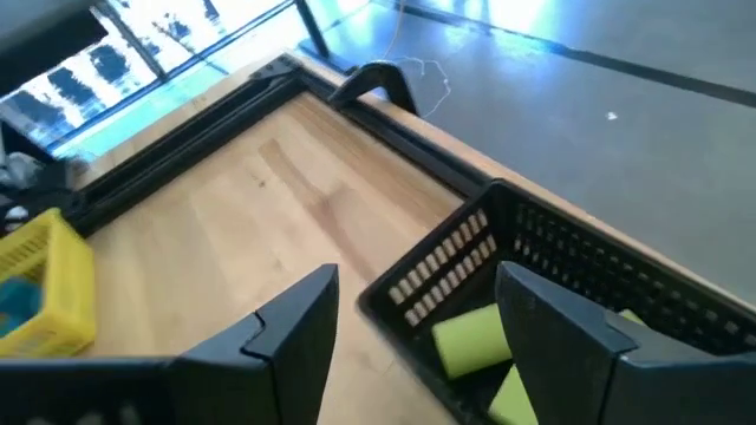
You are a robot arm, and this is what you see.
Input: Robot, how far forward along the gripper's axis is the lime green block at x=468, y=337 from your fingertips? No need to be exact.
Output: approx. 0.07 meters
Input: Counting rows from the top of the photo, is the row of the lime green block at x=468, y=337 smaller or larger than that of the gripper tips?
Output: larger
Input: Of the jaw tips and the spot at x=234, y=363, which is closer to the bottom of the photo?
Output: the spot at x=234, y=363
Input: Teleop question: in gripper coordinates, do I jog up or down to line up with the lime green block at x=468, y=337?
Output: down
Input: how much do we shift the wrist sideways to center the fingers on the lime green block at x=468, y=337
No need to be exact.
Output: 0.03 meters right
